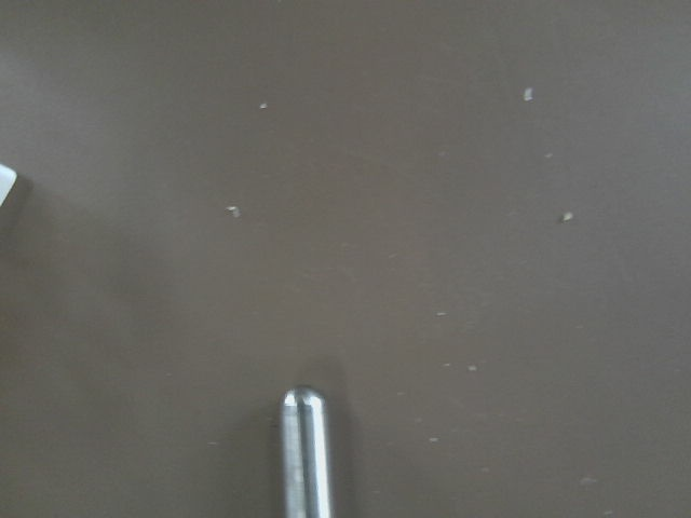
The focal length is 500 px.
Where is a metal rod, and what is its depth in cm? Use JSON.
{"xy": [303, 412], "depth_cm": 25.9}
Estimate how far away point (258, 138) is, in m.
0.285
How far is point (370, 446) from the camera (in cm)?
25.5
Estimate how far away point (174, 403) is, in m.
0.264
